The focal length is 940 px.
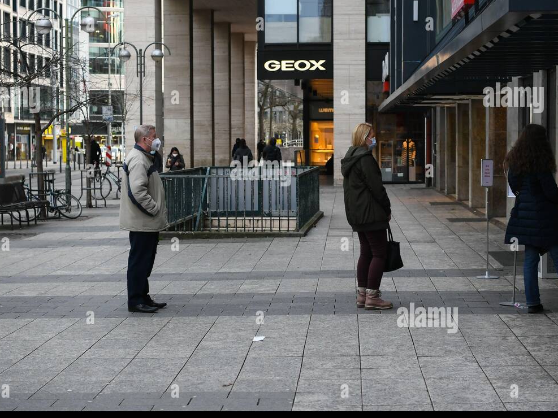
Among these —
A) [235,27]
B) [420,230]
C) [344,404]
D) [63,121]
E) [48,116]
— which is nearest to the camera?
[344,404]

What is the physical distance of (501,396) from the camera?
246 inches

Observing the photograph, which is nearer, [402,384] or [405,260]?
[402,384]

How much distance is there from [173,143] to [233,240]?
27832 millimetres

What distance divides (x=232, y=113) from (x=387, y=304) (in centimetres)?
5063

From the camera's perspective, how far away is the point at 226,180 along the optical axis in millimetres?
17386

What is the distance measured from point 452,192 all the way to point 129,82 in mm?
16800

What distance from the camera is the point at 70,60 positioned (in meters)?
29.3

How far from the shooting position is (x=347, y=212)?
31.2ft

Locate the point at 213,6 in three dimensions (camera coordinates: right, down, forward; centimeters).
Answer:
(-353, -1091, 5053)

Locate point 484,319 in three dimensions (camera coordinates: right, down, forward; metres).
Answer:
(1.95, 1.05, 8.98)

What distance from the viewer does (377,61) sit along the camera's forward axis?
3717 centimetres

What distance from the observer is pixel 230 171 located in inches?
795

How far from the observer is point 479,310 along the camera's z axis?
372 inches

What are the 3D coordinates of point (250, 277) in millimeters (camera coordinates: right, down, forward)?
(-370, 874, 12108)

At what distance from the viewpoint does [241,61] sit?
62.5 meters

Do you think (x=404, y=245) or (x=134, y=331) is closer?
(x=134, y=331)

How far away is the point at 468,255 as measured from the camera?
14138 mm

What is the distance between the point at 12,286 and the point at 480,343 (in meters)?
6.16

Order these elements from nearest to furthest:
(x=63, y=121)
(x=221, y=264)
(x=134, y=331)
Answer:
(x=134, y=331)
(x=221, y=264)
(x=63, y=121)

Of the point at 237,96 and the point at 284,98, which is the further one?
the point at 284,98

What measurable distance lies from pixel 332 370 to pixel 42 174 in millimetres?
15989

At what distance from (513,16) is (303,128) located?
112ft
